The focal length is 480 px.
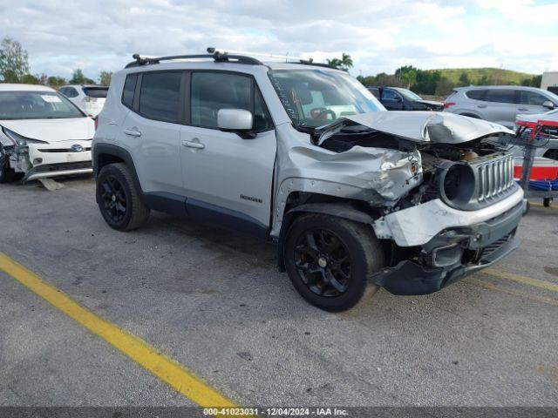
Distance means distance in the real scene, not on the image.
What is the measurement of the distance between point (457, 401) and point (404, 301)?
1.19m

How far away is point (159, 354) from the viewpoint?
121 inches

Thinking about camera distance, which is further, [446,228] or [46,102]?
[46,102]

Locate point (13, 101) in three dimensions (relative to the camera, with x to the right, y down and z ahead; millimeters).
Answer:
(-4778, -1938, 8555)

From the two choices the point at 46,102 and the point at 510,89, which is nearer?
the point at 46,102

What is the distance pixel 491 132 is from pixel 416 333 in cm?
161

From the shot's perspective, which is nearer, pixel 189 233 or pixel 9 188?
pixel 189 233

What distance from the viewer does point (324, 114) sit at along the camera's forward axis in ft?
13.4

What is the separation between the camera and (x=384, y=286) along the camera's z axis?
317 cm

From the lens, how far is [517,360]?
9.77ft

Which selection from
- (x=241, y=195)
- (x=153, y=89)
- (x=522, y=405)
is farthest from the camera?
(x=153, y=89)

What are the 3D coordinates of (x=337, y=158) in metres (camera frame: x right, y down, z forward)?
(0.41, -0.36, 3.34)

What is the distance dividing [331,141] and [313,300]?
121 cm

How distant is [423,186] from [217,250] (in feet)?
8.01

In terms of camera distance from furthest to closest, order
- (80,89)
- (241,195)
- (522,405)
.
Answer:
(80,89) → (241,195) → (522,405)

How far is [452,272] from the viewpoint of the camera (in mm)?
3127

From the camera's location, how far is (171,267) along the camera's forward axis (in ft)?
14.8

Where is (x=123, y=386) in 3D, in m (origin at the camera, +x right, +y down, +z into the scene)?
(-0.90, 1.03, 2.76)

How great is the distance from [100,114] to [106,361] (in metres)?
3.45

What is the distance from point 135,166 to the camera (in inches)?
201

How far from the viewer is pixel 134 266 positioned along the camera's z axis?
14.9 feet

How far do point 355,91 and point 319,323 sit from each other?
239 cm

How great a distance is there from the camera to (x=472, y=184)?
3193 mm
